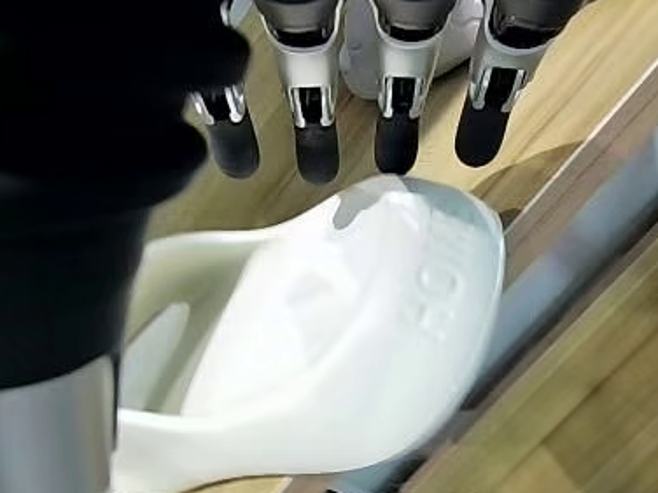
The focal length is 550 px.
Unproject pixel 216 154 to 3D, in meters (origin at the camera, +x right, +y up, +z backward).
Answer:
(-0.032, 0.026, -0.159)

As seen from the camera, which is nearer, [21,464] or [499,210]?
[21,464]

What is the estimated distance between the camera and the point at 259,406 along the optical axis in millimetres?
146

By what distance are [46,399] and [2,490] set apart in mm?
14

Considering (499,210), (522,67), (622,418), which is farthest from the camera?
(622,418)

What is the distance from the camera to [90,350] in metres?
0.066

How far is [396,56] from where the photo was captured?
0.133 metres

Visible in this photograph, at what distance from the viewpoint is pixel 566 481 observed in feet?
1.576

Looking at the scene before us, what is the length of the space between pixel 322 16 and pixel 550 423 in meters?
0.495

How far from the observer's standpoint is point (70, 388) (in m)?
0.067

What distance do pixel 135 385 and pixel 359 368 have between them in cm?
12.3

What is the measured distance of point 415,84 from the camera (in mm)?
142

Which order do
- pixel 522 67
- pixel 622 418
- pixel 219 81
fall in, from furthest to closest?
pixel 622 418, pixel 522 67, pixel 219 81

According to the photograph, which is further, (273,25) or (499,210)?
(499,210)

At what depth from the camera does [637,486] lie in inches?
17.08

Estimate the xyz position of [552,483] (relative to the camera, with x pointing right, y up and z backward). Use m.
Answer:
(0.205, -0.218, -0.491)

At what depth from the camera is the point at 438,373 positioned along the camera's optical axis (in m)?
0.125

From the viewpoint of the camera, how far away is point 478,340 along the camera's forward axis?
12.5 cm

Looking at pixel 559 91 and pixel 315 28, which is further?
pixel 559 91

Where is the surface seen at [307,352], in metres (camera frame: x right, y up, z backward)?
(-0.006, -0.029, -0.151)

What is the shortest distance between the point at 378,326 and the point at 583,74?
0.397 ft

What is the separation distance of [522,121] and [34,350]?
7.31 inches

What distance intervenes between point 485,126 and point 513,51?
2.5 centimetres
